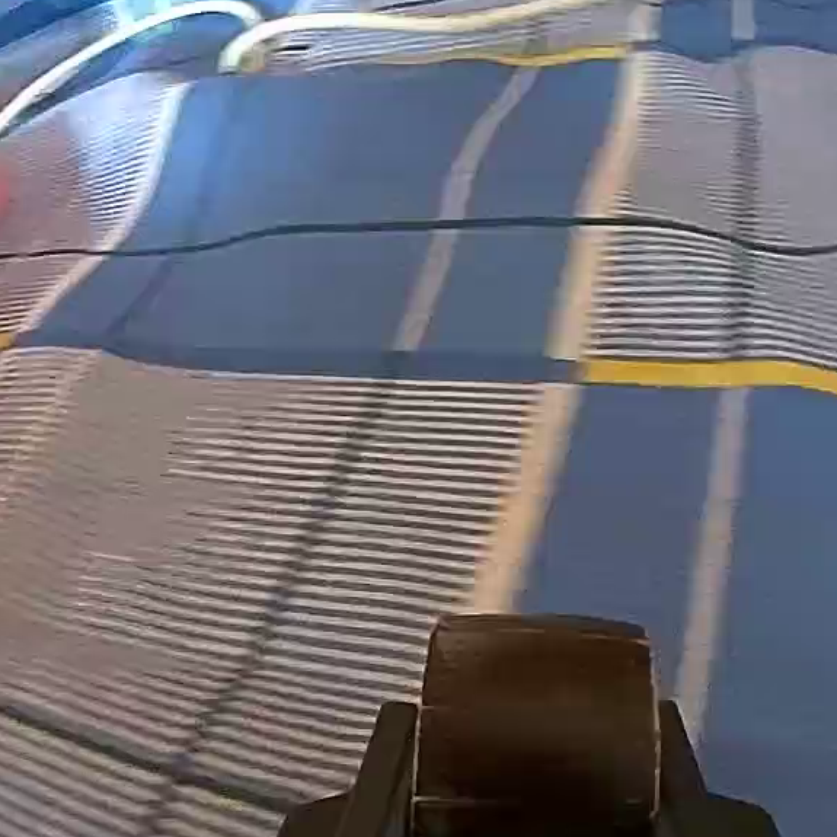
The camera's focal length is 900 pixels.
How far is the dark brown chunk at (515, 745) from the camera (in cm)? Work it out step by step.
Real span ~ 2.7 cm
Endpoints: (418, 741), (658, 753)
Apparent span = sqrt((658 - 418)**2 + (753 - 741)**2) = 240 px
Depth = focal length * real span / apparent span = 900 * 2.7 / 240 = 10.1 cm
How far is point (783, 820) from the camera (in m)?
0.122
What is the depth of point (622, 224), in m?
0.224
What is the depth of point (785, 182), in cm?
22.3
